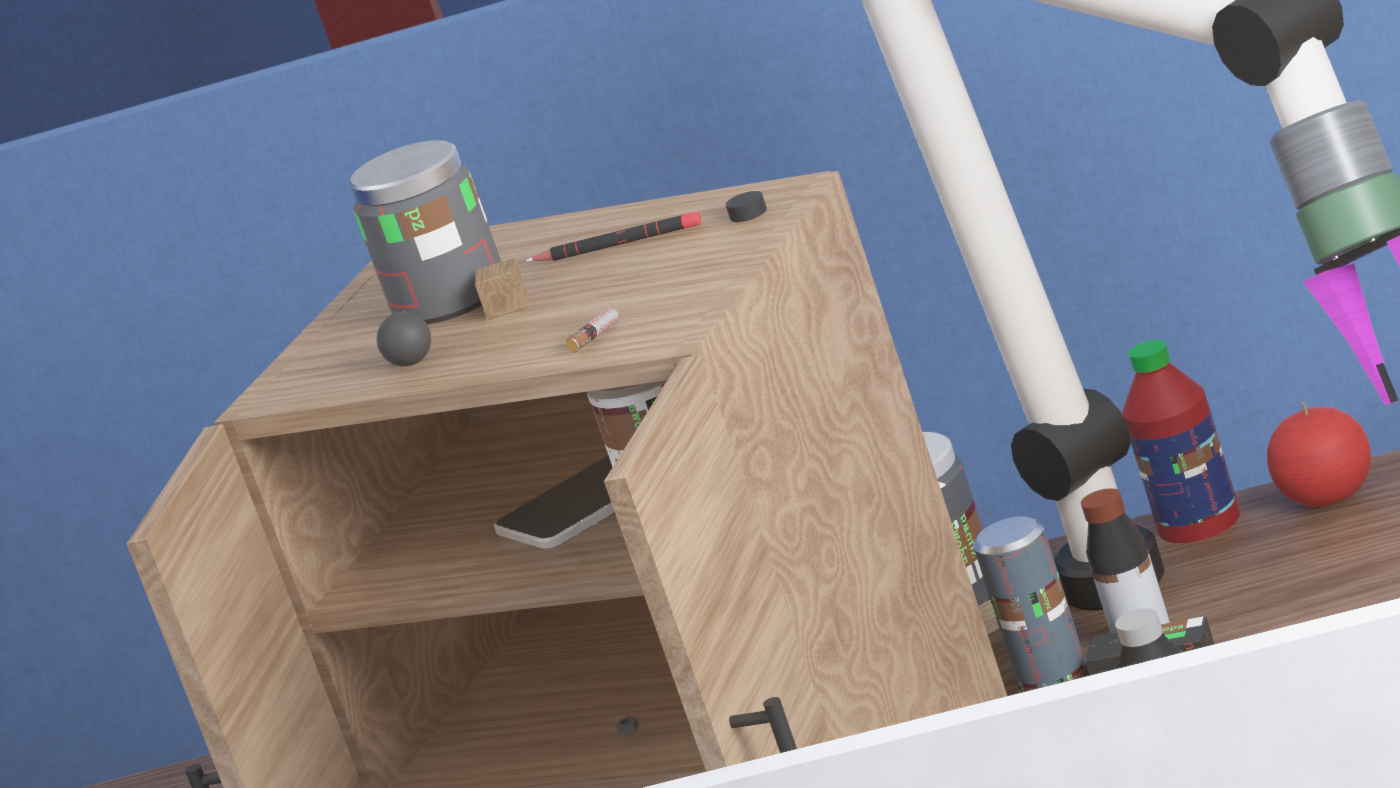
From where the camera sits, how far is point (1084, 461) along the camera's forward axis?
3295 millimetres

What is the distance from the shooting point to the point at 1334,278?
9.910 ft

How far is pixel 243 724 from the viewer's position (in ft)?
9.392

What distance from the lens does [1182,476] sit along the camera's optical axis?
3.378 m

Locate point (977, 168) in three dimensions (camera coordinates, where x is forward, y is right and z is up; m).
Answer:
(3.245, 0.205, 0.166)

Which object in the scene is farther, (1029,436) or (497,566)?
(1029,436)

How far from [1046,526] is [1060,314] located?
0.200 metres

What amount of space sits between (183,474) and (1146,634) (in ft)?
2.177

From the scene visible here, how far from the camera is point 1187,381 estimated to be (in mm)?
3376

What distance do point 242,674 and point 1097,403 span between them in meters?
0.763

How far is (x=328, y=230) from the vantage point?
12.385 feet

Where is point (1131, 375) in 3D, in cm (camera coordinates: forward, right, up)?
(377.8, 37.1, 1.6)

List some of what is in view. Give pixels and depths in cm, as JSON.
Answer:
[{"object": "battery", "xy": [592, 330], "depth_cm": 285.0}, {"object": "jar", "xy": [423, 229], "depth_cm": 294.8}]

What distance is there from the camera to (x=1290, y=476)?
11.005ft

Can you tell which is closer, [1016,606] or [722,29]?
[1016,606]

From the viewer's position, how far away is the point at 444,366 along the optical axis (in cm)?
289.7

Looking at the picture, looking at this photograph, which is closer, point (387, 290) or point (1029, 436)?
point (387, 290)

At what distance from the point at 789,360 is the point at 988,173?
40.7 cm
